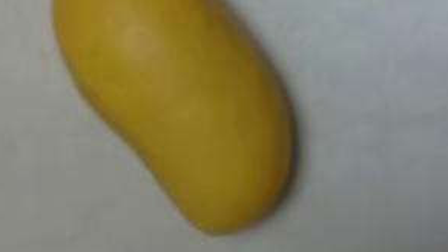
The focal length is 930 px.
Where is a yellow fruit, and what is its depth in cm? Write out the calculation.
Location: (160, 57)
Edges: (108, 123), (237, 21)
Span in the image = sqrt((237 - 108)**2 + (123 - 21)**2) = 164 px
True span ~ 5.9 cm
Depth = focal length * true span / span in the image = 930 * 5.9 / 164 = 33.5 cm
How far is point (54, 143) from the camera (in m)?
0.370
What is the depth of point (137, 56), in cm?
31.8
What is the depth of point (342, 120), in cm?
38.0
